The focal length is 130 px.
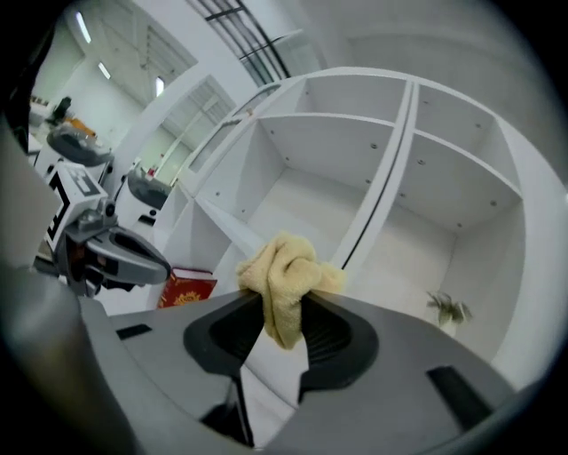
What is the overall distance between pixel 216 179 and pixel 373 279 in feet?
1.702

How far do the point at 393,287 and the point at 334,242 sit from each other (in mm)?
204

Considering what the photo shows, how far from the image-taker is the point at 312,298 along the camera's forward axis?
0.279ft

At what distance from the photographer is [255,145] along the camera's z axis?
40.2 cm

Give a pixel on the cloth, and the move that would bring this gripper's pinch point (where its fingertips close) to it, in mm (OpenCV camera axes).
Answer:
(284, 277), offset (7, -12, -7)

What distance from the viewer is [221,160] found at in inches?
13.70

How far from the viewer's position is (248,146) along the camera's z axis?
1.267ft

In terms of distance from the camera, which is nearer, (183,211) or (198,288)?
(183,211)

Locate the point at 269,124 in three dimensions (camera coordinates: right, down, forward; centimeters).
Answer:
(-4.7, -31.4, 36.0)

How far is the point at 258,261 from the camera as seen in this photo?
109 mm

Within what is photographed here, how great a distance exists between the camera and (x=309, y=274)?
0.100 m

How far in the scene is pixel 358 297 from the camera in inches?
11.62

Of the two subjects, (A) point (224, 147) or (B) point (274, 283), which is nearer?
(B) point (274, 283)

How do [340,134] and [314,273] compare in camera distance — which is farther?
[340,134]

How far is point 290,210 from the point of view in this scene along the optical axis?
1.573 feet

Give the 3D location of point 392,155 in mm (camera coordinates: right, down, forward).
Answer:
(159, -103, 151)

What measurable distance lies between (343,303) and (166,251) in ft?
1.544

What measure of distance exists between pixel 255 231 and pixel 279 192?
0.183m
